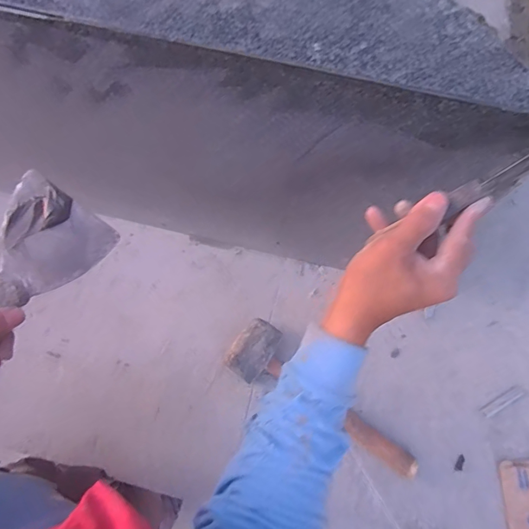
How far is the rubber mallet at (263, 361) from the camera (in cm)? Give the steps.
Edges: (238, 335), (412, 477)
Physical size ≈ 34.8 cm
Apparent size = sqrt((412 - 238)^2 + (477 - 335)^2) = 225 px
Focal length ≈ 400 px
Depth = focal length * physical size / apparent size = 400 * 34.8 / 225 = 61.9 cm
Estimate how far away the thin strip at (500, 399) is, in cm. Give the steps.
Edges: (482, 414), (523, 388)
Physical size ≈ 8.0 cm
Apparent size = sqrt((523 - 482)^2 + (414 - 388)^2) = 49 px
Depth = focal length * physical size / apparent size = 400 * 8.0 / 49 = 65.3 cm
